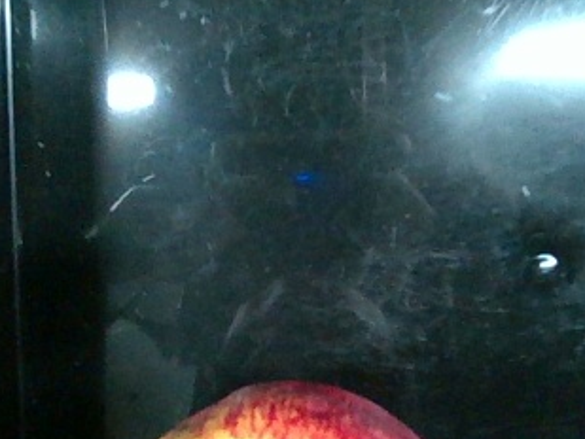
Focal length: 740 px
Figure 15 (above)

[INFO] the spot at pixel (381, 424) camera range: 0.137 m
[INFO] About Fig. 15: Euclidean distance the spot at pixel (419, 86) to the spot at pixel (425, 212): 0.034 m
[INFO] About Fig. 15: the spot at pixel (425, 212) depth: 0.203 m
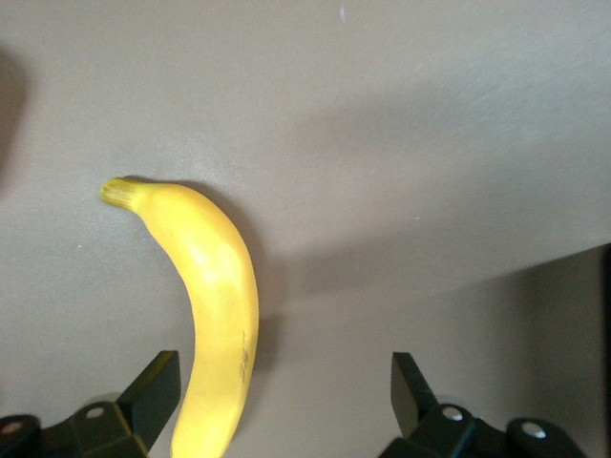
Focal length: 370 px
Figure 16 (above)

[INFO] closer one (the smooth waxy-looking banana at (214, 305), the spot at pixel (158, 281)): The smooth waxy-looking banana at (214, 305)
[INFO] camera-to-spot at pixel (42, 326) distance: 0.242 m
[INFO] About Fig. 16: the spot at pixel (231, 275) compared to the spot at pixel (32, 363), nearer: The spot at pixel (231, 275)
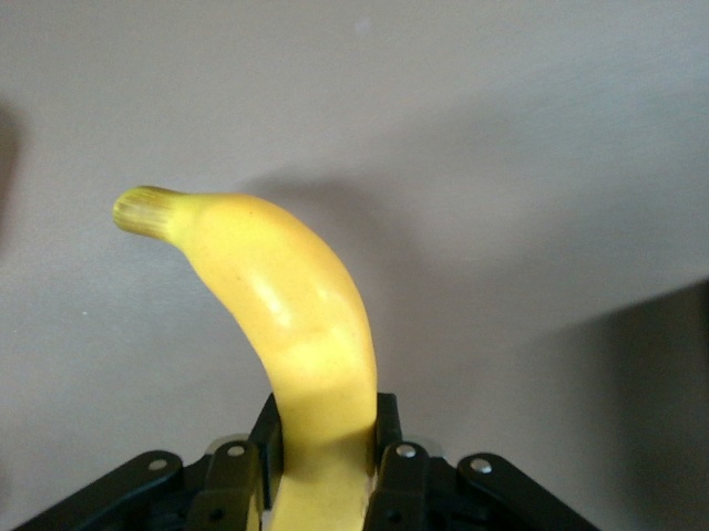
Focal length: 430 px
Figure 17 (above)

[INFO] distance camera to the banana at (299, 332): 0.129 m
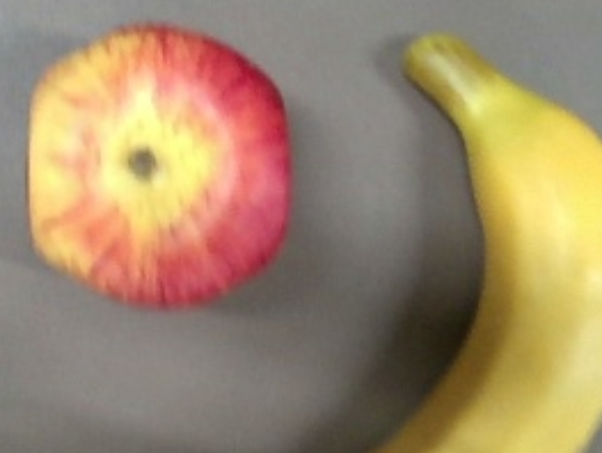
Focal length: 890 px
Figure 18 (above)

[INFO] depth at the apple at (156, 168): 0.200 m
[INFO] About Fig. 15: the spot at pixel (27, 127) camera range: 0.208 m
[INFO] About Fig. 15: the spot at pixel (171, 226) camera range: 0.208 m
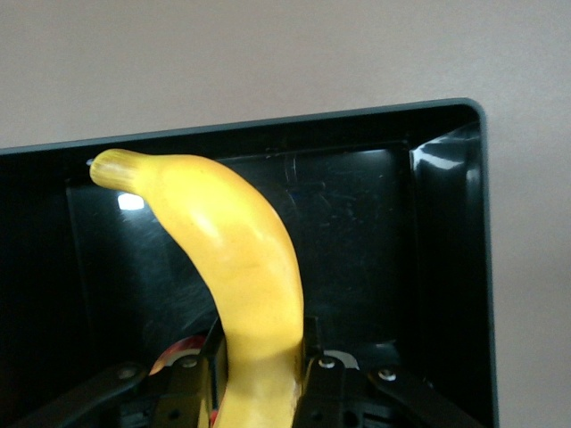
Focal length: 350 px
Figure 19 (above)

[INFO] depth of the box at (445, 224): 0.247 m
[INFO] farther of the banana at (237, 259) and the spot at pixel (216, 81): The spot at pixel (216, 81)
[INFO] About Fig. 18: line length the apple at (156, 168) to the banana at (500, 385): 0.111 m
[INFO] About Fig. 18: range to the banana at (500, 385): 0.246 m
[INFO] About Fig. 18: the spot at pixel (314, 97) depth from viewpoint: 0.269 m
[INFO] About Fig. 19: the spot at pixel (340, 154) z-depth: 0.291 m
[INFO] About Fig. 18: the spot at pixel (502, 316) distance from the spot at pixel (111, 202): 0.116 m
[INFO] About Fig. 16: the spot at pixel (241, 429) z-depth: 0.255 m
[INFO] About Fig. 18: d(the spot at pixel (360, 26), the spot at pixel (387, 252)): 0.069 m
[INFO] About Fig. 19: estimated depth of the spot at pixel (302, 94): 0.289 m
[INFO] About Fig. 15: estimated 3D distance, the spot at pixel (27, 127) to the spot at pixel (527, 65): 0.137 m
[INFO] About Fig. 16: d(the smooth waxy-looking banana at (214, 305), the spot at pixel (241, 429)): 0.112 m
